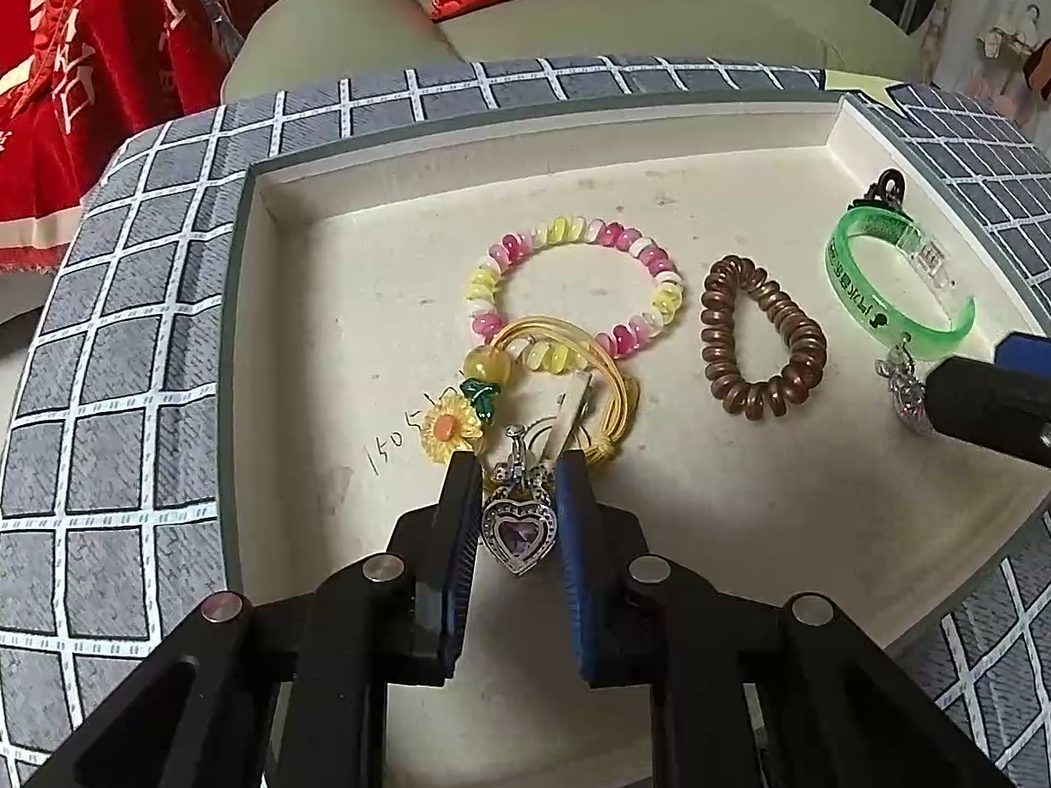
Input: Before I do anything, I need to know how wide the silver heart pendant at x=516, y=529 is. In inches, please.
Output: 0.8
